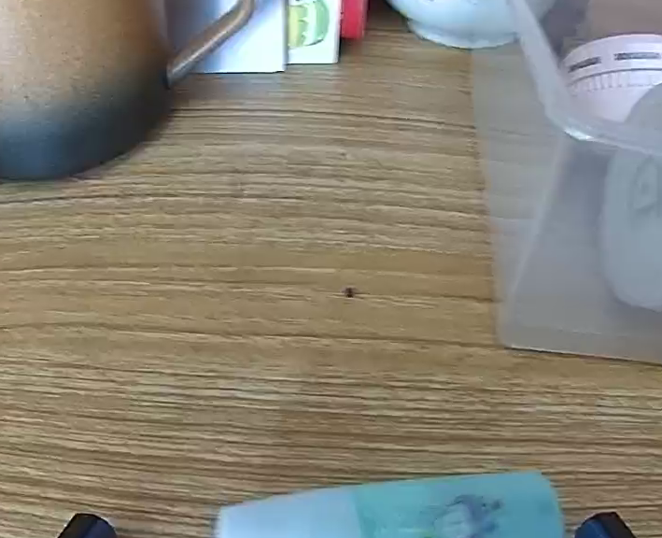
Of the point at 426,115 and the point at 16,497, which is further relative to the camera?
the point at 426,115

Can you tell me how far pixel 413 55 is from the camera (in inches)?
10.53

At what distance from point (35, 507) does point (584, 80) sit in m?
0.21

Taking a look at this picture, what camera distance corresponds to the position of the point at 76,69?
16.4cm

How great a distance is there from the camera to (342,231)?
0.18 metres

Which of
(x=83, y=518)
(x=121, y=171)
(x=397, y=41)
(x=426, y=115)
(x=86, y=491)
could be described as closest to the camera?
(x=83, y=518)

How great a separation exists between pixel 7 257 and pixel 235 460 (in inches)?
4.20

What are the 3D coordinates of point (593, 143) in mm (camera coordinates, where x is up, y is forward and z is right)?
(24, 94, 47)

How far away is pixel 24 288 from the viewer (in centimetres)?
15.8

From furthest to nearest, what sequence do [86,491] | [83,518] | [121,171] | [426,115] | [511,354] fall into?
[426,115], [121,171], [511,354], [86,491], [83,518]

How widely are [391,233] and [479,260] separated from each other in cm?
2.8

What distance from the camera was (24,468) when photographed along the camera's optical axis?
11.9 cm

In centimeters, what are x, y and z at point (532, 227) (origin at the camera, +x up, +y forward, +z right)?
(1.0, 11.8, 4.3)

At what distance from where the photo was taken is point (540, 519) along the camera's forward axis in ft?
0.34

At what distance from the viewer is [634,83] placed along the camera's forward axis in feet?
0.53

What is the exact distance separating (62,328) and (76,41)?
3.51 inches

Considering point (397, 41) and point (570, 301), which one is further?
point (397, 41)

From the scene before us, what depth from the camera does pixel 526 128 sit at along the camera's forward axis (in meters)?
0.13

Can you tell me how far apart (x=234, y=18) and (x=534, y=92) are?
117mm

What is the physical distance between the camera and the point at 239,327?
0.15 m

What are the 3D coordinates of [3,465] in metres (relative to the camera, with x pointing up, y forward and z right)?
(-0.045, 0.119, -0.082)

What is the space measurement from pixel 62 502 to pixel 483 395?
0.11 m

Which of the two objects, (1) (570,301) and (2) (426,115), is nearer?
(1) (570,301)
